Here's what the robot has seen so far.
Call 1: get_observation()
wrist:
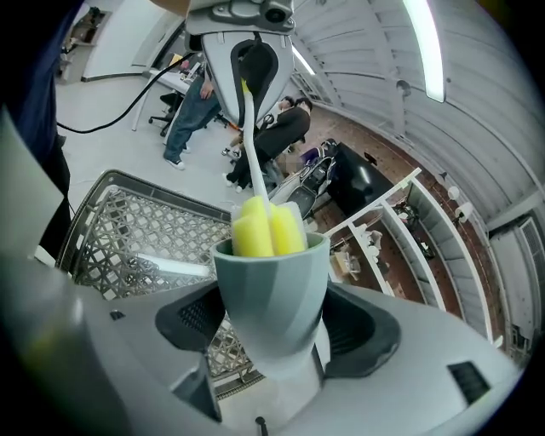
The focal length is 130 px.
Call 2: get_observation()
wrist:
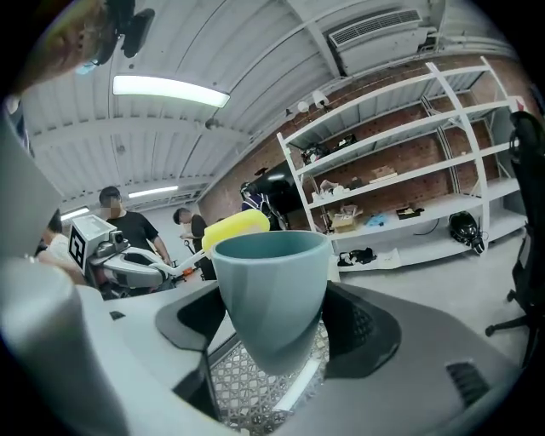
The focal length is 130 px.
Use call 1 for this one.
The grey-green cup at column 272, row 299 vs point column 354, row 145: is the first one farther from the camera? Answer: No.
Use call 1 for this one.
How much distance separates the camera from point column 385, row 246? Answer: Approximately 1.3 meters.
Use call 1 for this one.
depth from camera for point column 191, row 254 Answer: Around 0.3 meters.
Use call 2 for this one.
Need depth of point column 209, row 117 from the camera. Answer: Close to 1.6 meters.
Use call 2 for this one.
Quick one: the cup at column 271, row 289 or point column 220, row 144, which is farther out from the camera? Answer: Point column 220, row 144, I'd say.
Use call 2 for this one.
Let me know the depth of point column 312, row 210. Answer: Point column 312, row 210 sits about 2.0 meters away.
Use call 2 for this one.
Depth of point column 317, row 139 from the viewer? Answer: Around 1.5 meters.
